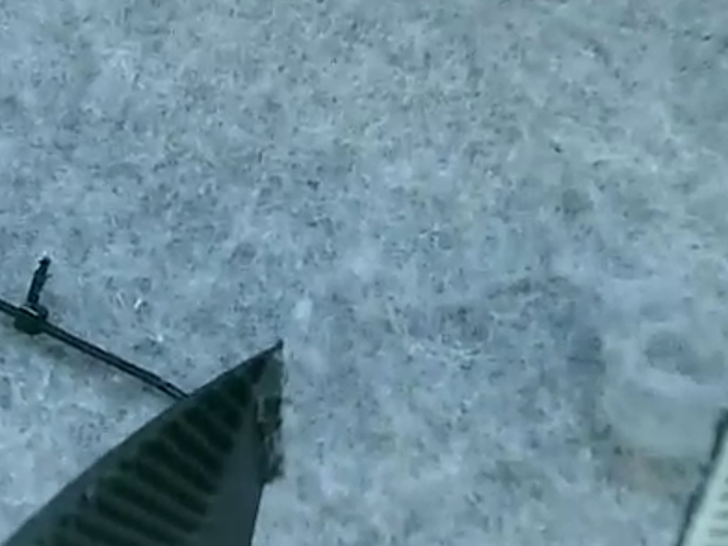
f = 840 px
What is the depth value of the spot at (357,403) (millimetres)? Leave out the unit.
145
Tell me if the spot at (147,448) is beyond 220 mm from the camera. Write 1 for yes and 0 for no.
0
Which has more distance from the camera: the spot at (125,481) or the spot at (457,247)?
spot at (457,247)
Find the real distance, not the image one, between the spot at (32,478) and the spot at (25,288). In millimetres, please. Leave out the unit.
35
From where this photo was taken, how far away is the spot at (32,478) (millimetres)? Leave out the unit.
152
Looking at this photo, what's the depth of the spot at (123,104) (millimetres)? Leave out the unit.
152
